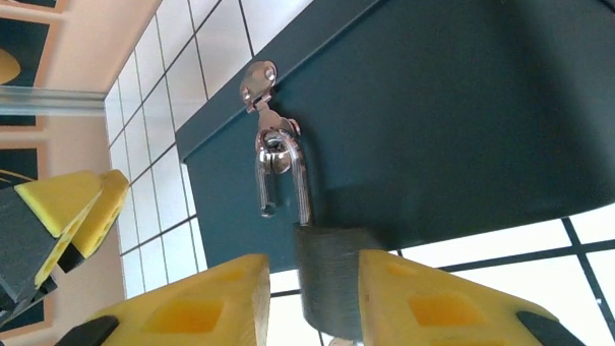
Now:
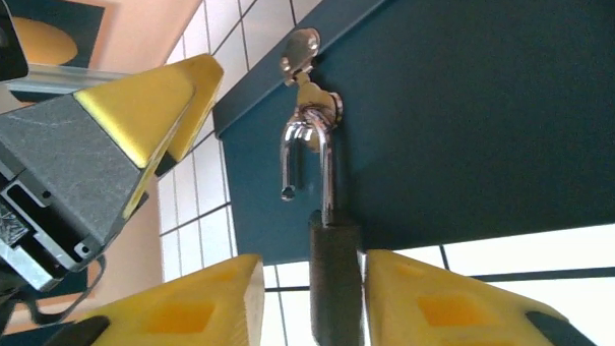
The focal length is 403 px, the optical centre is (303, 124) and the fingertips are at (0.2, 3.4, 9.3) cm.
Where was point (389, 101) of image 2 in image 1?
[341, 125]
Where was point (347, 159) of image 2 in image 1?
[318, 174]
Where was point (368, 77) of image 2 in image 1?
[321, 105]
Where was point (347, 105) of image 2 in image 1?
[305, 129]
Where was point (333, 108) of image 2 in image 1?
[293, 132]
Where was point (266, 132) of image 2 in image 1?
[231, 155]
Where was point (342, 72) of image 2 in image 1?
[298, 100]
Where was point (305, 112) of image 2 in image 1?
[266, 136]
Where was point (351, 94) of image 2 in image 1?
[308, 119]
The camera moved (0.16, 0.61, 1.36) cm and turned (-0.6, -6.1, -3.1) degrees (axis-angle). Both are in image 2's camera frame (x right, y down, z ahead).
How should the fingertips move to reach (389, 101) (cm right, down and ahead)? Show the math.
Match in image 1: (341, 125)
Lens distortion: small
With the camera's turn undone = (341, 125) rotated by (0.6, 6.1, 3.1) degrees = (385, 124)
Disparity in y = 124 - 101 = 23 px
Pixels from centre = 124 - 124 = 0 px
Depth = (focal length * move down - pixels from centre * move ahead) / disparity = (403 * 0.61 - 0 * 1.36) / 23 = (245.83 - 0) / 23 = 245.83 / 23 = 10.7 cm
Right of the camera = (x - centre x) * depth / focal length = (389 - 303) * 10.7 / 403 = 2.3 cm
Down from the camera = (y - centre y) * depth / focal length = (101 - 124) * 10.7 / 403 = -0.6 cm
From the fingertips = (right, down, depth) - fingertips = (2.3, -0.6, 10.7) - (0.2, 3.4, 9.3) = (2.1, -4.0, 1.4) cm
Is that point where the fingertips would close? no
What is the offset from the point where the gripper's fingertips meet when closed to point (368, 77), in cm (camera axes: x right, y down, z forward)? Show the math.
Match in image 1: (321, 105)
Lens distortion: small
With the camera's turn undone = (321, 105) rotated by (0.6, 6.1, 3.1) degrees = (365, 103)
Disparity in y = 103 - 77 = 26 px
Pixels from centre = 103 - 124 = -21 px
Depth = (focal length * move down - pixels from centre * move ahead) / disparity = (403 * 0.61 - (-21) * 1.36) / 26 = (245.83 - (-28.56)) / 26 = 274.39 / 26 = 10.6 cm
Right of the camera = (x - centre x) * depth / focal length = (368 - 303) * 10.6 / 403 = 1.7 cm
Down from the camera = (y - centre y) * depth / focal length = (77 - 124) * 10.6 / 403 = -1.2 cm
From the fingertips = (right, down, depth) - fingertips = (1.7, -1.2, 10.6) - (0.2, 3.4, 9.3) = (1.5, -4.6, 1.3) cm
Is that point where the fingertips would close? no
